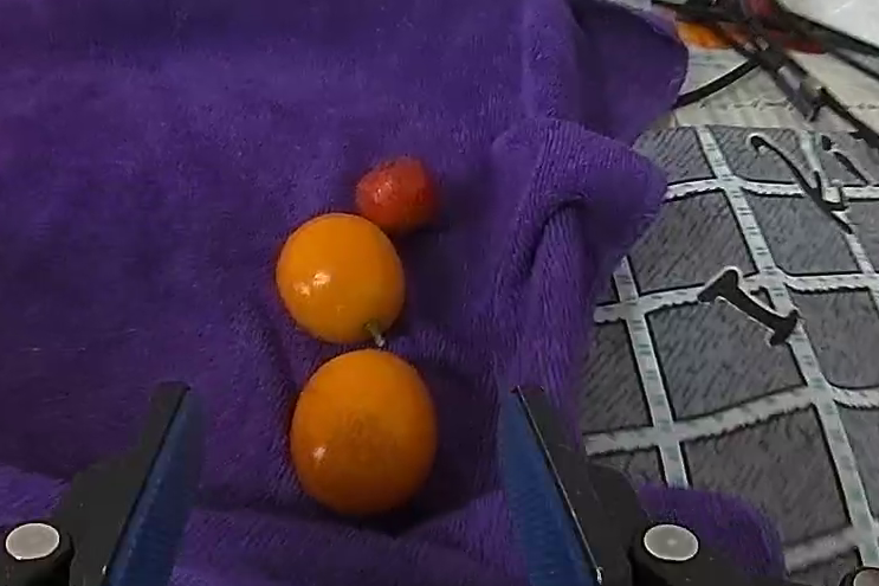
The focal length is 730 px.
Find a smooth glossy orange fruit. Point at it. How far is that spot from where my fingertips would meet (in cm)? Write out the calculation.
Where the fingertips would meet: pixel (357, 417), depth ≈ 12.9 cm
Smooth glossy orange fruit: pixel (340, 276), depth ≈ 17.3 cm
Forward = object depth − fingertip depth = 17.3 − 12.9 = 4.4 cm
Right of the fingertips ≈ -0.4 cm
Down from the fingertips ≈ -2.2 cm
Straight-line distance = √(forward² + right² + down²) = √(4.4² + (-0.4)² + (-2.2)²) = 4.9 cm
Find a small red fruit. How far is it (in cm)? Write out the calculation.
Position in the image: (396, 195)
Edge pixels: (380, 165), (413, 231)
Size in pixels = √((413 − 380)² + (231 − 165)²) = 74 px
True size ≈ 2.0 cm
Depth = focal length × true size ÷ size in pixels = 730 × 2.0 ÷ 74 = 19.7 cm
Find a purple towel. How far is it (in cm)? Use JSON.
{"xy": [124, 122], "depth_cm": 25.8}
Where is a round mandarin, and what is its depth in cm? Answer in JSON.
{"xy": [363, 448], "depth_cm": 14.3}
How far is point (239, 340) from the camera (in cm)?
18.9
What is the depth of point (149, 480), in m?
0.087
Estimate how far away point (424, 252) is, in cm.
20.3
